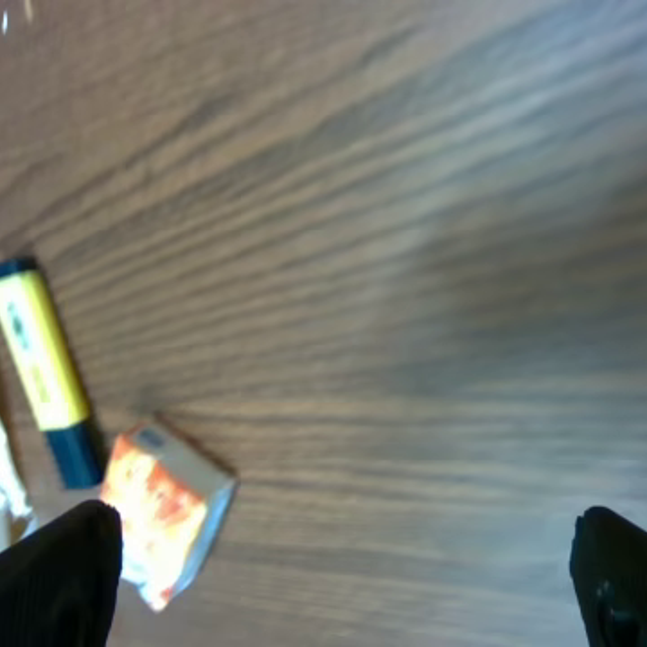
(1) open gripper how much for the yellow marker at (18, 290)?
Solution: 2.3 cm
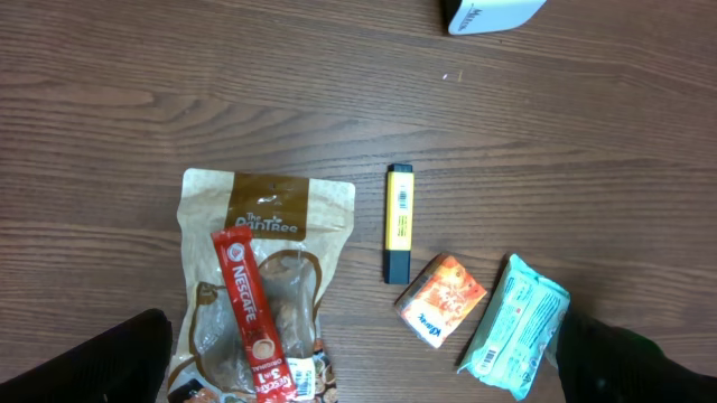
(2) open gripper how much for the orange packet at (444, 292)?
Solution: 7.5 cm
